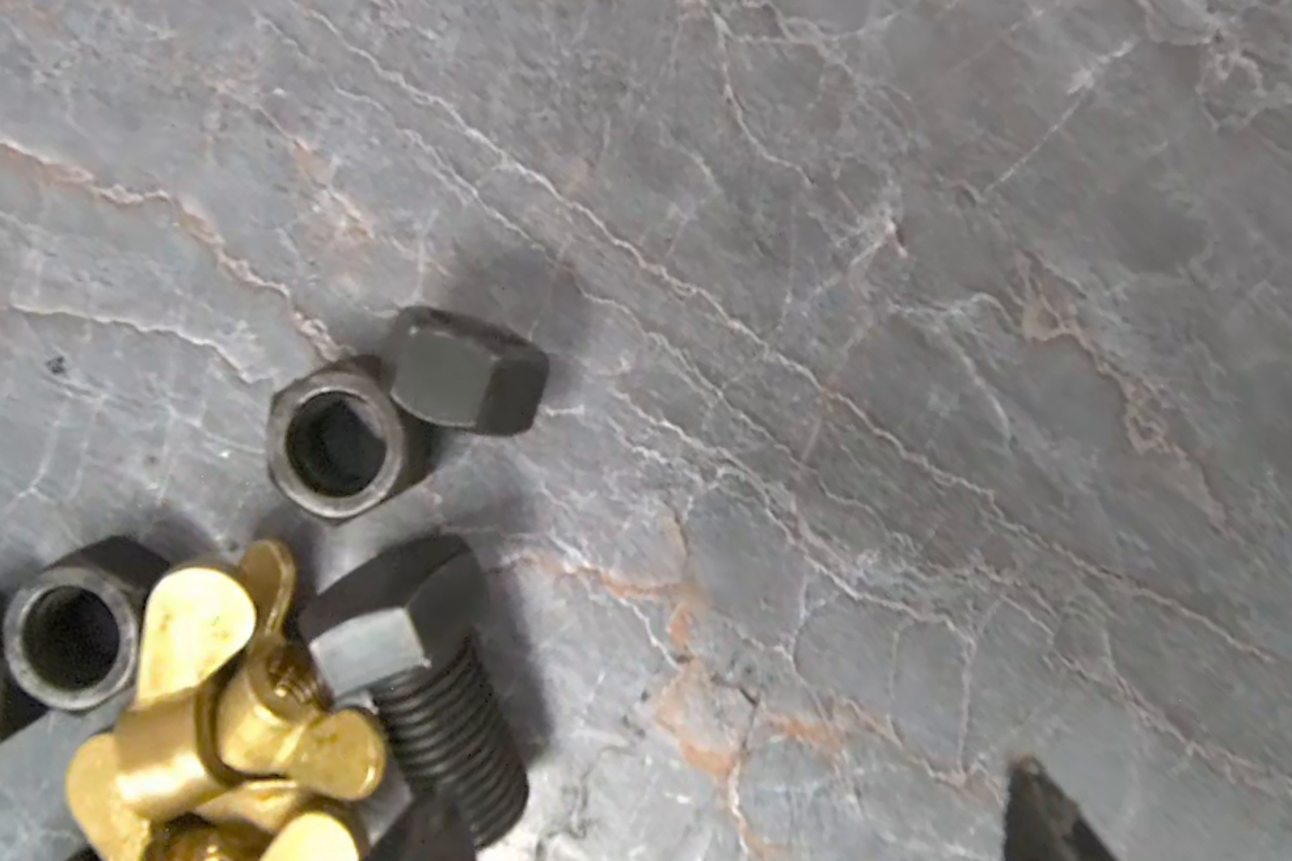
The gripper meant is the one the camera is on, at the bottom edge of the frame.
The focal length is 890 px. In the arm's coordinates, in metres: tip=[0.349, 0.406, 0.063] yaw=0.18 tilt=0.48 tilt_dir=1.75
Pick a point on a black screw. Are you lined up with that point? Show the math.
Black screw: pixel (427, 692)
Spot straight below the gripper: (744, 688)
Gap right in the image ~ -0.046 m
Gap up in the image ~ 0.005 m
Image right, in the arm's axes = (cos(yaw), sin(yaw)) = (cos(0.18), sin(0.18)) = (0.984, 0.179)
Image up, in the arm's axes = (-sin(yaw), cos(yaw)) = (-0.179, 0.984)
Move = gap right * image right + gap up * image up = -0.046 * (0.984, 0.179) + 0.005 * (-0.179, 0.984) = (-0.046, -0.003) m
New position = tip + move = (0.349, 0.406) + (-0.046, -0.003) = (0.303, 0.403) m
Length of the move = sqrt((-0.046)**2 + (-0.003)**2) = 0.046 m
Lined up (within 0.02 m)? 0.046 >= 0.02, so no
